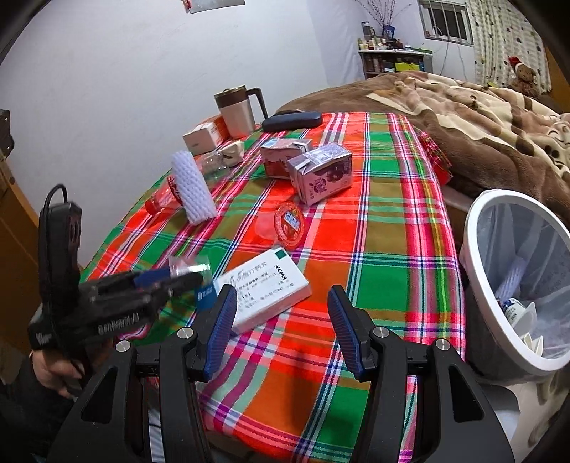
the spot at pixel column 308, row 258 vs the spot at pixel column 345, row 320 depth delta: 0.12 m
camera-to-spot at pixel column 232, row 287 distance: 0.11 m
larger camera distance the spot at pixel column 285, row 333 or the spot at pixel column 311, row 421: The spot at pixel column 285, row 333
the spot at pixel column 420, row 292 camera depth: 0.15 m
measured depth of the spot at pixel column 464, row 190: 0.35 m
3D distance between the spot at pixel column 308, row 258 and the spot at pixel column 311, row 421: 0.14 m
